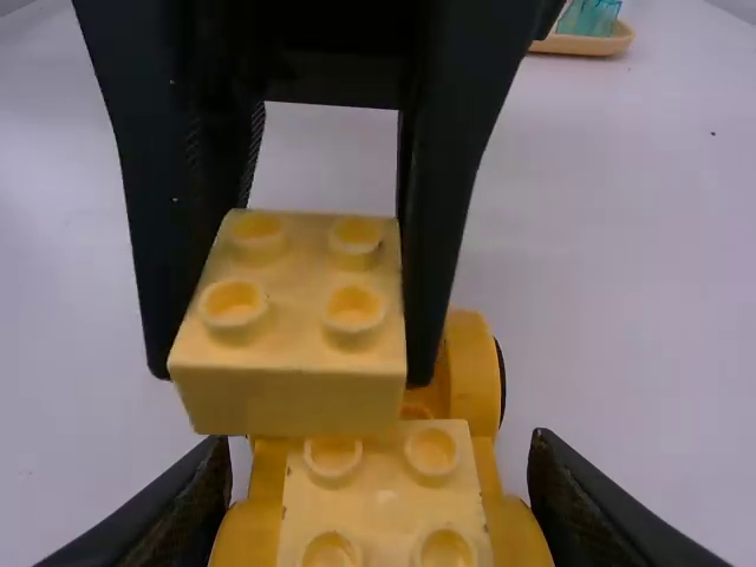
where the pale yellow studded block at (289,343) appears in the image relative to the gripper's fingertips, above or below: above
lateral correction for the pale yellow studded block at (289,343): left
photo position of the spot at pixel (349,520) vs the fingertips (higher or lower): lower
